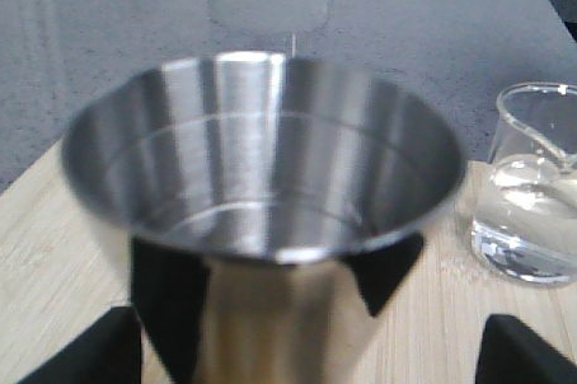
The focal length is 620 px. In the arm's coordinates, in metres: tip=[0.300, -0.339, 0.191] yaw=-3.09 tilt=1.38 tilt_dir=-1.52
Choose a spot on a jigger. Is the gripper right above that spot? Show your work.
Jigger: pixel (270, 240)
Spot straight below the gripper: (312, 353)
Error right in the picture ≈ -0.008 m
Error up in the picture ≈ 0.001 m
Picture right, in the arm's axes = (cos(yaw), sin(yaw)) = (cos(-3.09), sin(-3.09)) = (-0.999, -0.052)
Picture up, in the arm's axes = (-sin(yaw), cos(yaw)) = (0.052, -0.999)
Move = error right × picture right + error up × picture up = -0.008 × (-0.999, -0.052) + 0.001 × (0.052, -0.999) = (0.008, -0.001) m
Target = tip + move = (0.300, -0.339) + (0.008, -0.001) = (0.308, -0.340) m
Length of the move = √(0.008² + (-0.001)²) = 0.008 m
Lined up (within 0.02 m)? 0.008 < 0.02, so yes
